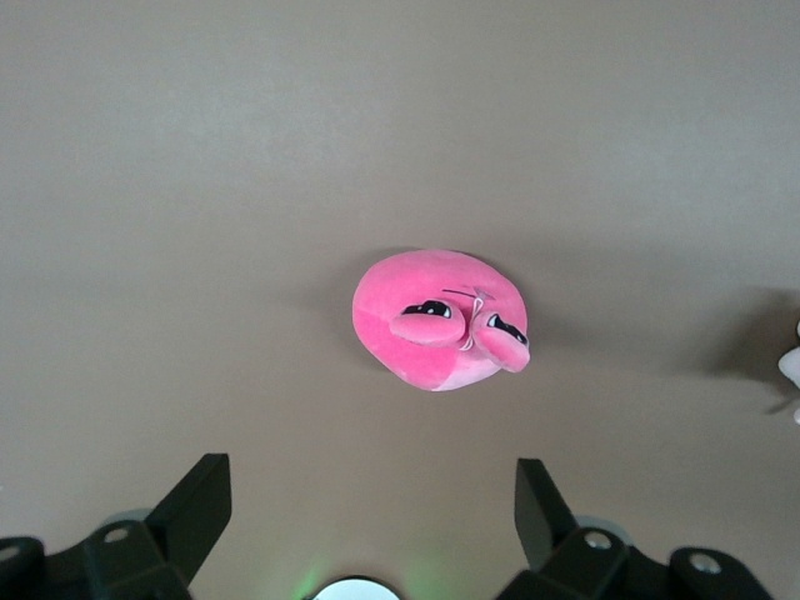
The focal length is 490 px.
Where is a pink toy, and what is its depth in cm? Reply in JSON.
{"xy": [440, 318], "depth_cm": 40.3}
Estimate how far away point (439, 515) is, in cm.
66.3
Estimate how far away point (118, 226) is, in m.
0.58
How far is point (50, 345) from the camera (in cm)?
62.6
